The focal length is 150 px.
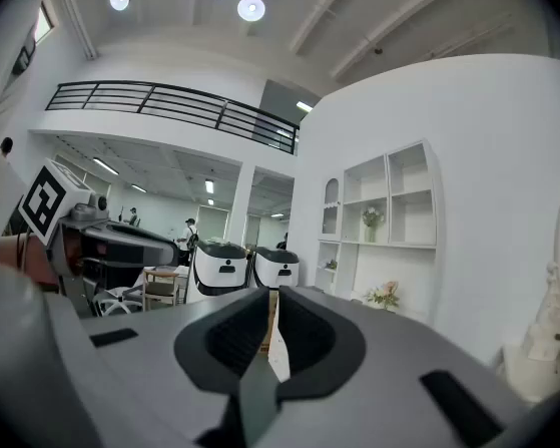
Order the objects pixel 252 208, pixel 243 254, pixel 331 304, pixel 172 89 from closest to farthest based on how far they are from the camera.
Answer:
pixel 331 304 → pixel 243 254 → pixel 172 89 → pixel 252 208

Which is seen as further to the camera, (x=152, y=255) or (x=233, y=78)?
(x=233, y=78)

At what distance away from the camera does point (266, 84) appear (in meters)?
2.43

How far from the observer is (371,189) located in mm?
1230

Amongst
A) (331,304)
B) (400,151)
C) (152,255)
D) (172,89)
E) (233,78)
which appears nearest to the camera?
(331,304)

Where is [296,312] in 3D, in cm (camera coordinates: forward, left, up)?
(9.0, -1.0, -5.6)

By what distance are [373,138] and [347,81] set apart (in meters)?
2.10

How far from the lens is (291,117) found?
10.152 feet

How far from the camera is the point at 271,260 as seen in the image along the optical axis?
1704mm

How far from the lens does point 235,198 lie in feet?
7.51

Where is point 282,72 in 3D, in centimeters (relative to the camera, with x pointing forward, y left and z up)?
(214.1, -7.1, 293.4)

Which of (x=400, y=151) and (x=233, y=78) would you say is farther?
(x=233, y=78)

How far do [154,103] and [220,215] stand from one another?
456.6cm

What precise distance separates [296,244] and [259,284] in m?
0.85

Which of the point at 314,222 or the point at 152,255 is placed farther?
the point at 314,222

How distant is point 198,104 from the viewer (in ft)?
6.97

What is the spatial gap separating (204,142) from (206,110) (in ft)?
2.60

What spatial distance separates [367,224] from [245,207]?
176.2 cm

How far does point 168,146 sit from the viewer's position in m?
1.90

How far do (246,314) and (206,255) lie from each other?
59.10 inches

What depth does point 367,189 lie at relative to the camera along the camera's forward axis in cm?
126.8

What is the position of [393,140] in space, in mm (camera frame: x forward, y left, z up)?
(1000, -965, 681)

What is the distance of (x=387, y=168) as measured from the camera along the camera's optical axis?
90.0 cm
